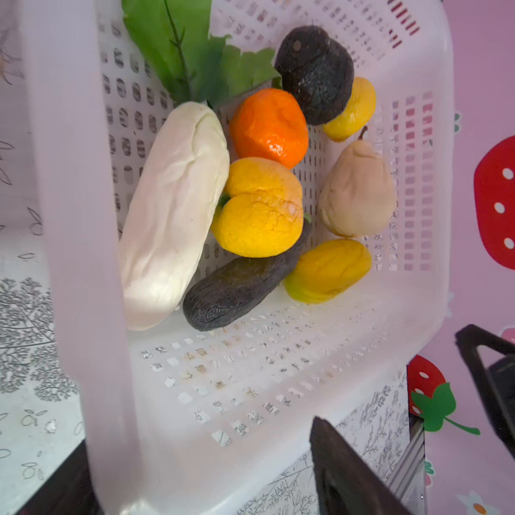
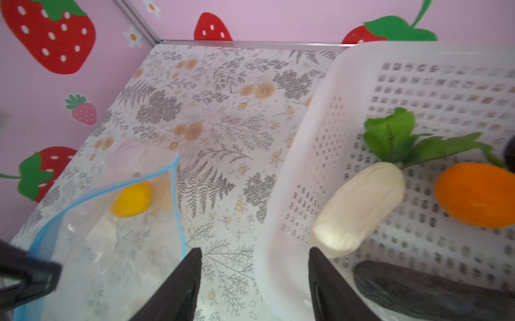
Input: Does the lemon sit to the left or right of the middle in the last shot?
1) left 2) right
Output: 1
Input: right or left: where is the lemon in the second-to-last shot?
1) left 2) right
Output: 2
